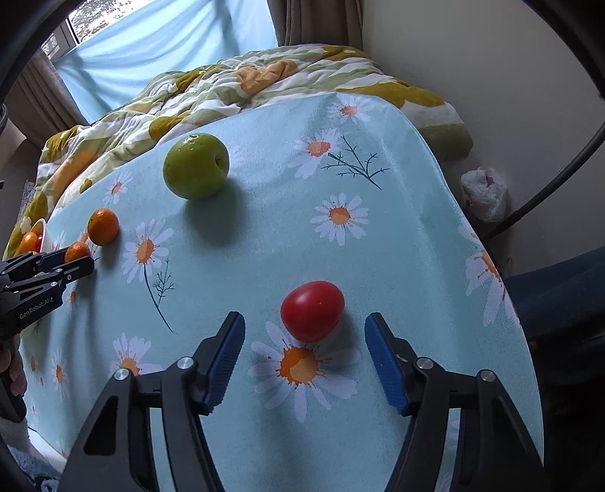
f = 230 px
Input: I want to know how far pixel (272, 263) is from the camera. Answer in cm. No need to be exact. Digits only.
Output: 15
Input: If I'm looking through this camera, how far away is pixel (417, 198) in cm? No need to be exact. Digits only.
Output: 15
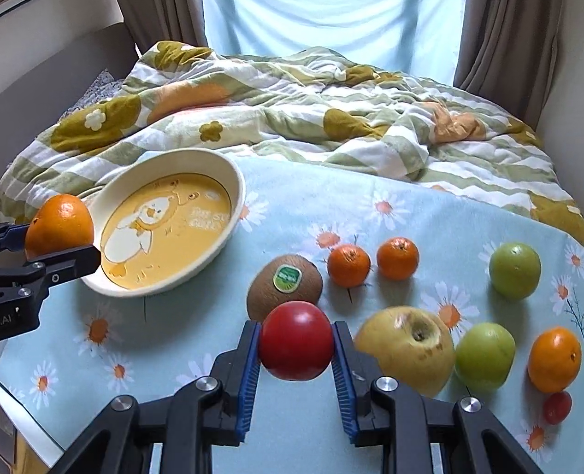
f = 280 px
Input: I want to know how far pixel (275, 195) is from the camera. Answer in cm. No need to be exact. Digits only.
Output: 31
Input: If I'm looking through this camera, how far away is pixel (299, 399) in cm? No need to be exact. Digits only.
Output: 18
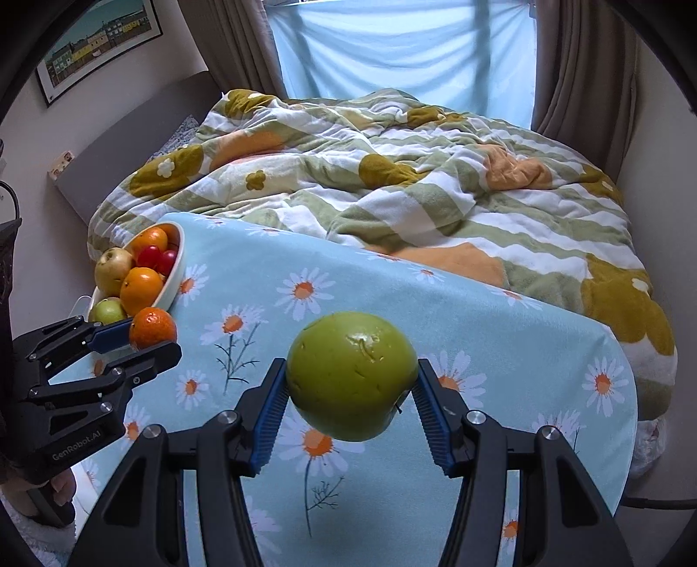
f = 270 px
Input: I want to know how far pixel (210, 178) is from the camera. Answer in cm. No need to be exact. Digits only.
Output: 70
Input: If I'm looking through this camera, how far away is pixel (389, 354) in cm? No need to be exact. Digits only.
Output: 9
